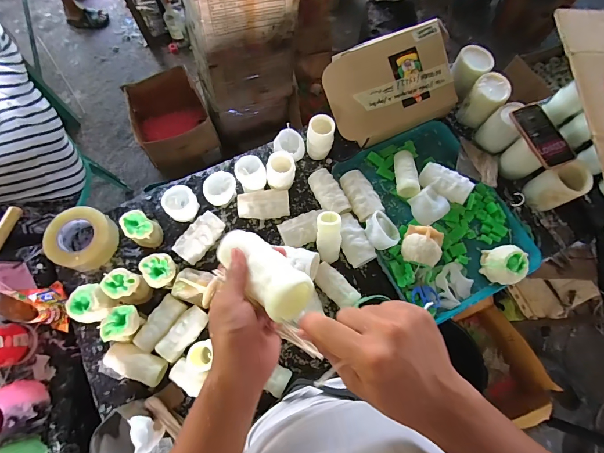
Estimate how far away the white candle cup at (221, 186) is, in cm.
75.8
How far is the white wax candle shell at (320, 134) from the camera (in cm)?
77.0
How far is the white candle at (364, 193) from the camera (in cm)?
76.5
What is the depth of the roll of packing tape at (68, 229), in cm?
71.5
